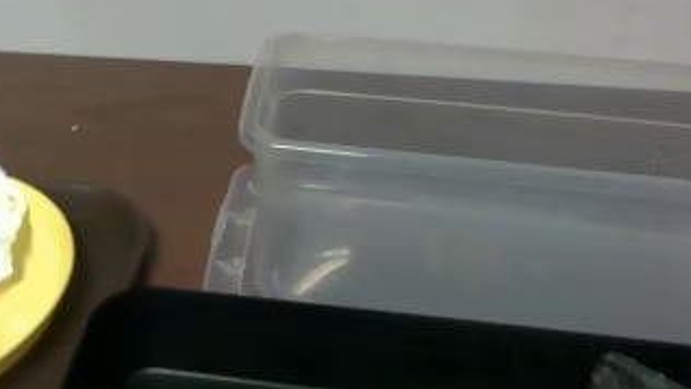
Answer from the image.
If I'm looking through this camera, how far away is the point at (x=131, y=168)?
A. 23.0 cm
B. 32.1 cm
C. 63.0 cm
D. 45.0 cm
D

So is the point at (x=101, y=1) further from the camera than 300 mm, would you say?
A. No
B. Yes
B

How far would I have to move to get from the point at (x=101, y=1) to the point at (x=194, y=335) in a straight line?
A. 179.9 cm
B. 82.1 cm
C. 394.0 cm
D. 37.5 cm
D

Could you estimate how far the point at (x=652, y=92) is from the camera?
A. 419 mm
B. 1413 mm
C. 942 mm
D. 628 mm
A

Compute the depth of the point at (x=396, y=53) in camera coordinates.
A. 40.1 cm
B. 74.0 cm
A

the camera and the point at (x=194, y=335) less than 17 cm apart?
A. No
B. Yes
A

